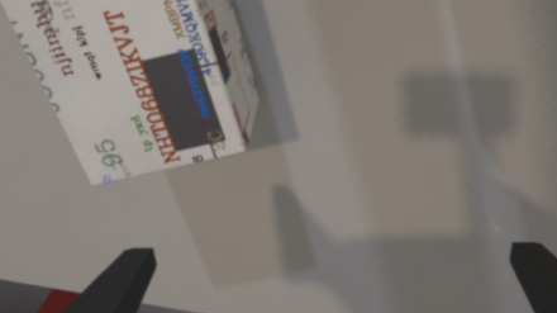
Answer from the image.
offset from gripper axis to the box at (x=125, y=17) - left by 6.3cm; up by 5.6cm
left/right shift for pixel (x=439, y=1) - right by 4.9cm
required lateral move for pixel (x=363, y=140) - right
